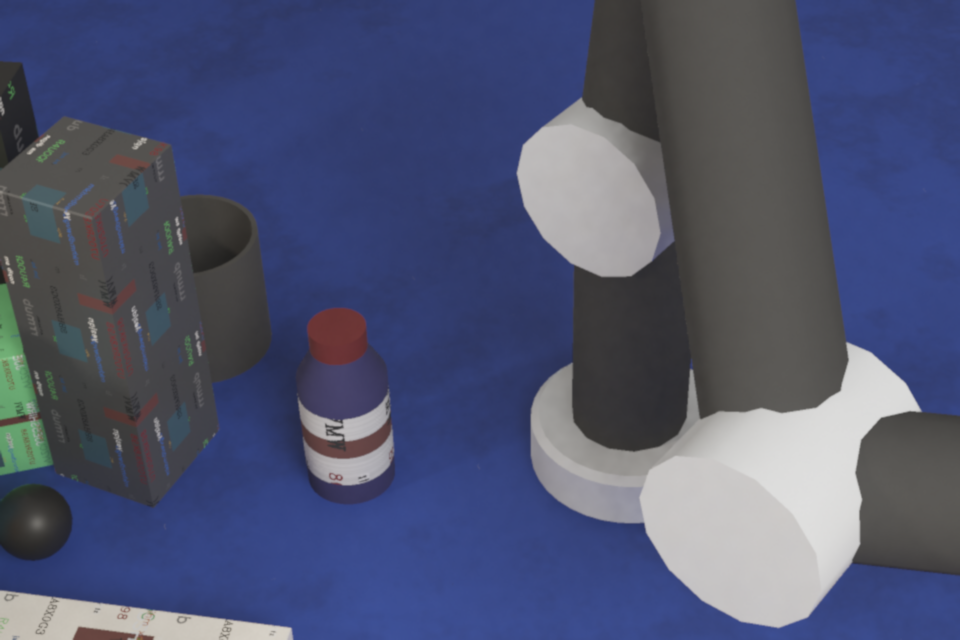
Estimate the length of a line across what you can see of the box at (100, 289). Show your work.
Physical span ≈ 21.0 cm
Opposite edges: (71, 118), (136, 501)
Span in pixels = √((136 − 71)² + (501 − 118)²) = 388 px
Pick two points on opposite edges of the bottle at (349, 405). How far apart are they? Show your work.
Physical span ≈ 4.6 cm
Opposite edges: (300, 409), (389, 402)
Span in pixels = √((389 − 300)² + (409 − 402)²) = 89 px
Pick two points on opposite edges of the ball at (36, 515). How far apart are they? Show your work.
Physical span ≈ 3.9 cm
Opposite edges: (36, 484), (36, 560)
Span in pixels = 560 − 484 = 76 px
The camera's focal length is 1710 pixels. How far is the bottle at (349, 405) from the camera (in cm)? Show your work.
Distance = focal length × physical span / span in pixels = 1710 × 4.6 / 89 = 88.4 cm
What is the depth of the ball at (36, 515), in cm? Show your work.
Distance = focal length × physical span / span in pixels = 1710 × 3.9 / 76 = 87.8 cm
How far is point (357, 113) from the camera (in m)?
1.211
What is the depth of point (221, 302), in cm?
96.3
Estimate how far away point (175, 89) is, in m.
1.241
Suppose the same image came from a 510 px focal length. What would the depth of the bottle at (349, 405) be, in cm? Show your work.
Distance = focal length × physical span / span in pixels = 510 × 4.6 / 89 = 26.4 cm
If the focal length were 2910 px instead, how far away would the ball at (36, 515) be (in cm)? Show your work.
Distance = focal length × physical span / span in pixels = 2910 × 3.9 / 76 = 149.3 cm
